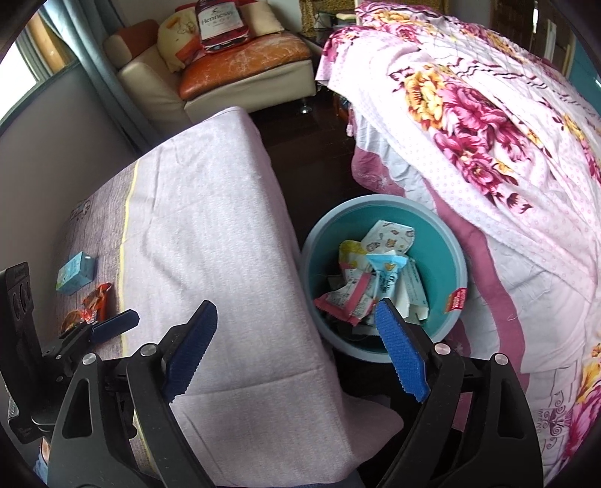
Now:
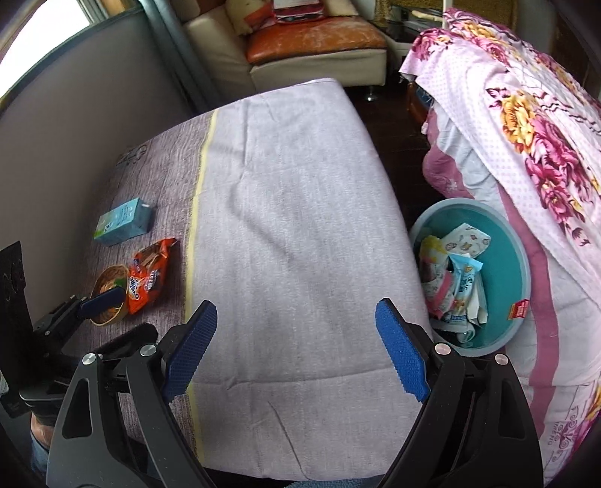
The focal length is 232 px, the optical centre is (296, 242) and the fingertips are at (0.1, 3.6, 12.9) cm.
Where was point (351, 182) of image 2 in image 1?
[231, 210]
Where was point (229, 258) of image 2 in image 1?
[144, 294]
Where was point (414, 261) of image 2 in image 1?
[297, 274]
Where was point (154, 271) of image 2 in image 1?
[95, 311]
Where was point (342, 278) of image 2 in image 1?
[223, 301]
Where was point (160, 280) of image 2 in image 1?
[100, 318]
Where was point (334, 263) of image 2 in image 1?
[217, 288]
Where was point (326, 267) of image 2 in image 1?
[210, 293]
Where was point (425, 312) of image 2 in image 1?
[310, 324]
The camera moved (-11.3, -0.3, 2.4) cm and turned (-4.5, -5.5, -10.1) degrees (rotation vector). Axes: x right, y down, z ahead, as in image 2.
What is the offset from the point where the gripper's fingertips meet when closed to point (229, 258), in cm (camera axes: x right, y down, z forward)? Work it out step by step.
Match in image 1: (144, 294)
Lens distortion: too large to triangulate
Depth ≈ 26.5 cm
Right of the camera ≈ -7.9 cm
Down from the camera ≈ 1.9 cm
From the fingertips = (right, down, depth) − fingertips = (-7.9, 1.9, 26.5) − (0.1, 3.6, 12.9) = (-8.0, -1.7, 13.6) cm
Would the fingertips close on that exact spot? no
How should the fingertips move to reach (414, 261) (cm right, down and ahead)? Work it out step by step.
Match in image 1: (297, 274)
Lens distortion: too large to triangulate
Depth ≈ 22.4 cm
Right of the camera ≈ 12.6 cm
Down from the camera ≈ 2.0 cm
From the fingertips = (right, down, depth) − fingertips = (12.6, 2.0, 22.4) − (0.1, 3.6, 12.9) = (12.5, -1.6, 9.5) cm
Would the fingertips close on that exact spot? no
